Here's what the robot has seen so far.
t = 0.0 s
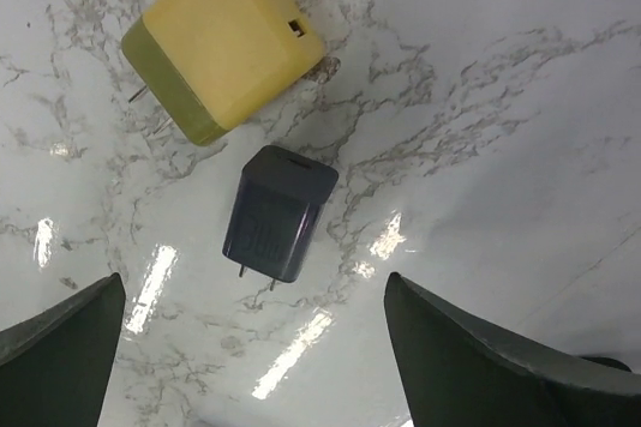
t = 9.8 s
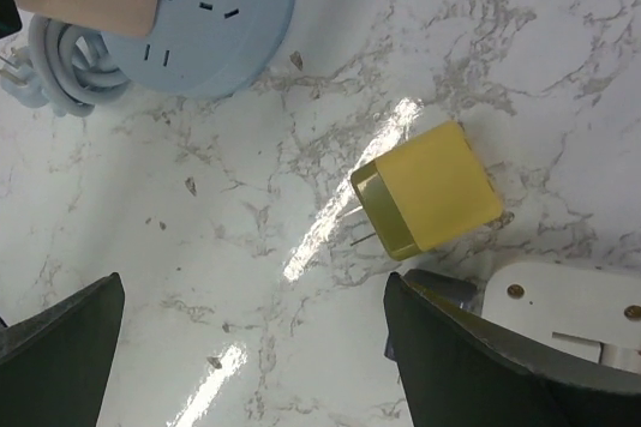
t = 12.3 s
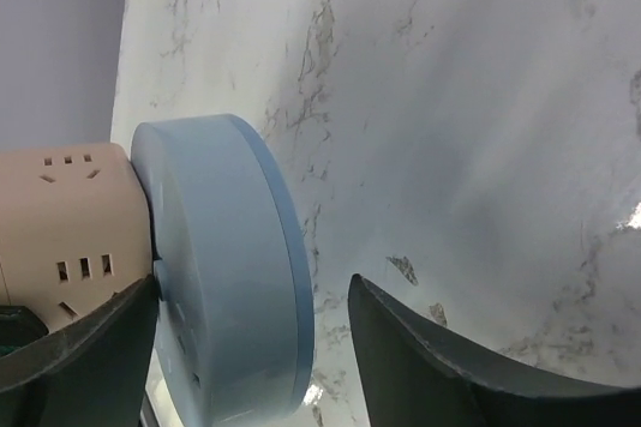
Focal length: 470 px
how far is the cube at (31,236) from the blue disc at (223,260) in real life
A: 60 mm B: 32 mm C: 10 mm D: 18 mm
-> A
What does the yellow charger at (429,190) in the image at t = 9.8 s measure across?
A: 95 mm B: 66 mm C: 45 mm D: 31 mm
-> C
